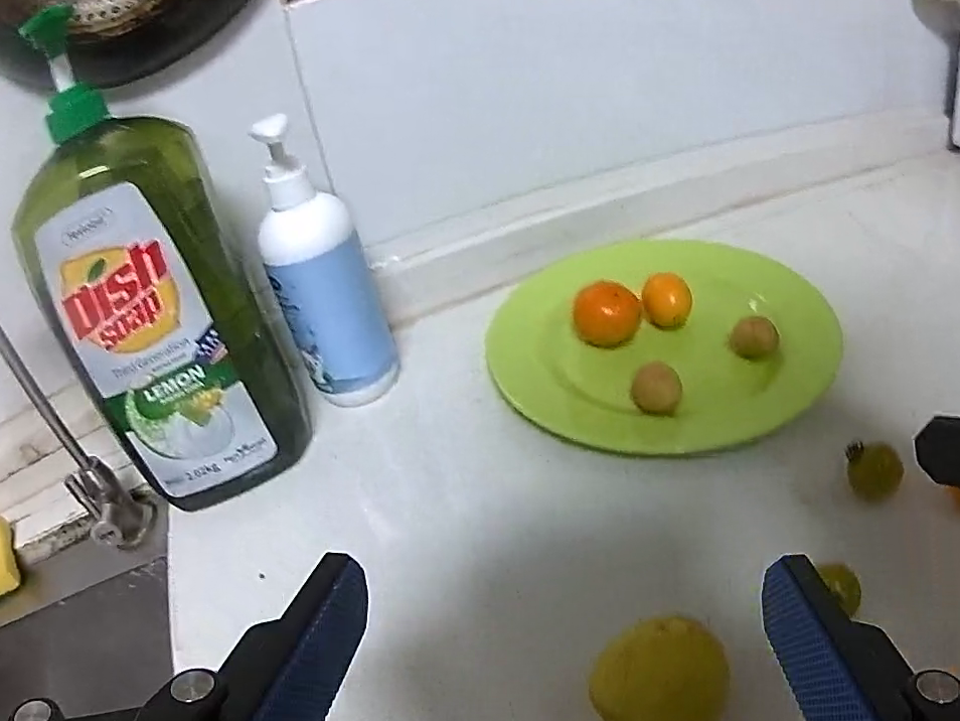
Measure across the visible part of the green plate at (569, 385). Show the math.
Real span ≈ 21.6 cm
Opposite edges: (486, 347), (841, 347)
Span in pixels = 841 - 486 = 355 px
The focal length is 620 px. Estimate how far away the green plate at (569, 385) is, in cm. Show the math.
Distance = focal length × real span / span in pixels = 620 × 21.6 / 355 = 37.7 cm
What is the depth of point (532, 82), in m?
0.406
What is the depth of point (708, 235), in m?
0.500
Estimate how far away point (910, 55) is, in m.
0.546
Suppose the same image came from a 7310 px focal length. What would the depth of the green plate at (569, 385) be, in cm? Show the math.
Distance = focal length × real span / span in pixels = 7310 × 21.6 / 355 = 444.8 cm
